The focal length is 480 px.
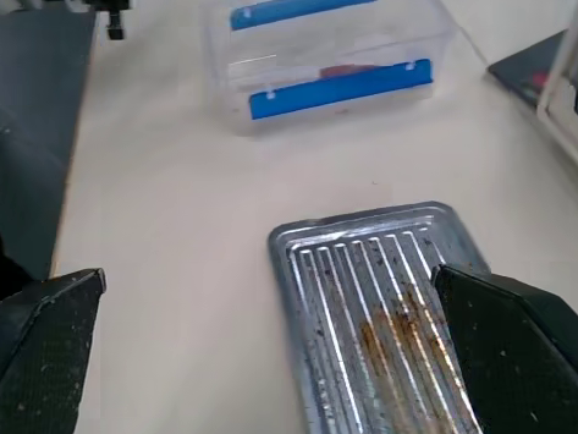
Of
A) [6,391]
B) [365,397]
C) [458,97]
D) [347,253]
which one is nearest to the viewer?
[6,391]

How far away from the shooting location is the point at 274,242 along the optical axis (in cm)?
33.3

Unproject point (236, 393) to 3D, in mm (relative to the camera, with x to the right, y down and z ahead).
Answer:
(-31, 104, 277)

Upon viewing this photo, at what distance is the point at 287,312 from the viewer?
30.2cm

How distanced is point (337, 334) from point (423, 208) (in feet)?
0.39

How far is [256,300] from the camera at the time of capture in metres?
0.32

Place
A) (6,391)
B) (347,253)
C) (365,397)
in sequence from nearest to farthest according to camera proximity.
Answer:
1. (6,391)
2. (365,397)
3. (347,253)

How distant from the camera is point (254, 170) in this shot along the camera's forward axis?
394mm

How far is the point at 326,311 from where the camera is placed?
0.30 meters

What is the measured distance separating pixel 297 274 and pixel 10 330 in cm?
26.0

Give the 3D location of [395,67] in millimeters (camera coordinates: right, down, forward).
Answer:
(83, -117, 395)

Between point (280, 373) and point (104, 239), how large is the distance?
17.3cm

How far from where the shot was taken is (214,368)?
0.939 ft

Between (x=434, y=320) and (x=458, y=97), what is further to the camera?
(x=458, y=97)

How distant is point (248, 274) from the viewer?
328mm

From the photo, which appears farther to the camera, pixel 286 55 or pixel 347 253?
pixel 286 55

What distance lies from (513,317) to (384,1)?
482mm

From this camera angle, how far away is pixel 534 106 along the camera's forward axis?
16.35 inches

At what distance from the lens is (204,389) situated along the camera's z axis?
27.9cm

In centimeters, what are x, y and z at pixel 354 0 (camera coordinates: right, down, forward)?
(6.1, -20.5, 47.2)

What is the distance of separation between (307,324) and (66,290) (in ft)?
0.75

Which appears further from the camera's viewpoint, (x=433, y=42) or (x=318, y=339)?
(x=433, y=42)

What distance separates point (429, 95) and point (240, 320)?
267 millimetres
